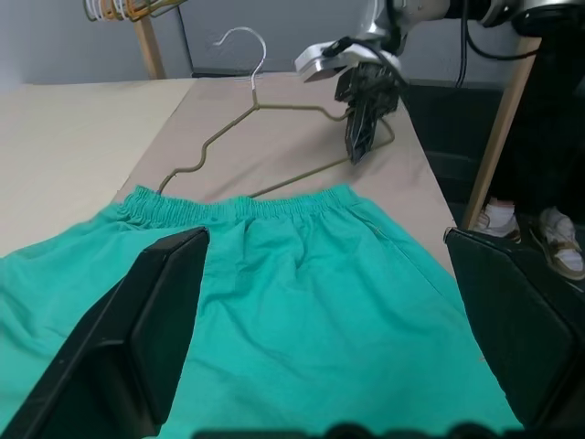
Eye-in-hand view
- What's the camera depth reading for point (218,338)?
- About 275 millimetres
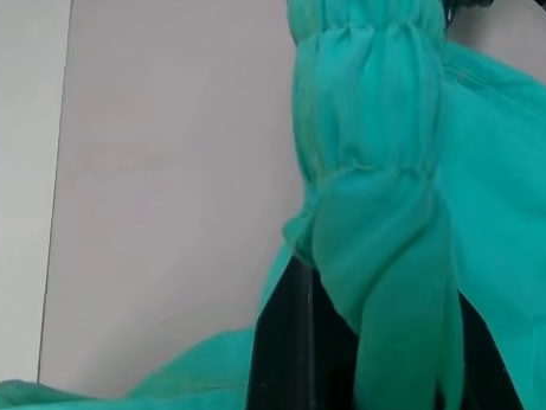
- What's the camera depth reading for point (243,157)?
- About 309 millimetres
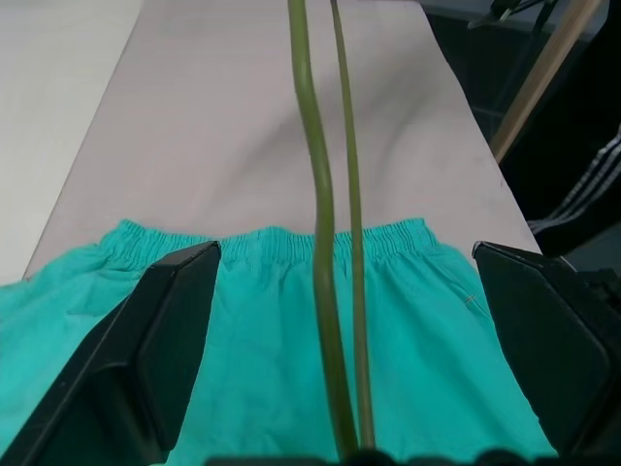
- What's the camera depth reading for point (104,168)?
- About 327 millimetres
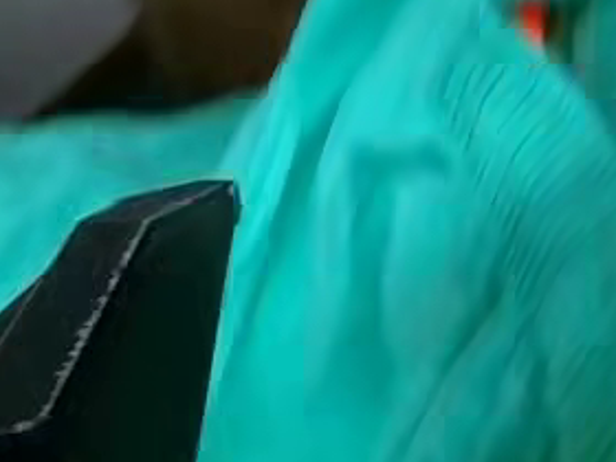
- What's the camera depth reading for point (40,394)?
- About 66 millimetres
